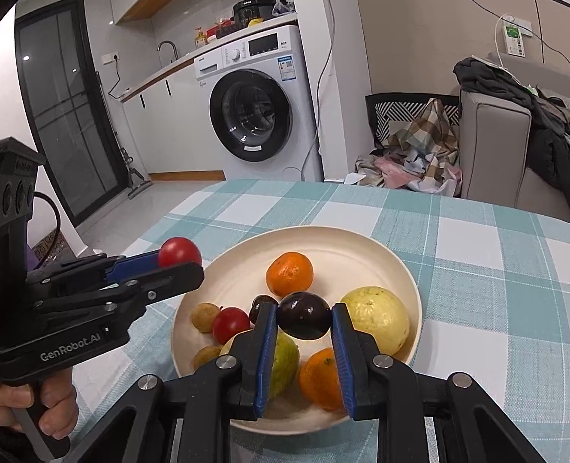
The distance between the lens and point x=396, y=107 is 1.270 metres.
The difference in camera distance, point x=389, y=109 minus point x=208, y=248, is 0.964 metres.
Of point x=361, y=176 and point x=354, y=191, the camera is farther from point x=361, y=176.
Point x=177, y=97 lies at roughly 1.462 metres from the camera.
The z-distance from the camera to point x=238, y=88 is 1.156 metres.
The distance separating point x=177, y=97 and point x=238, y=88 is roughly 0.585 metres.
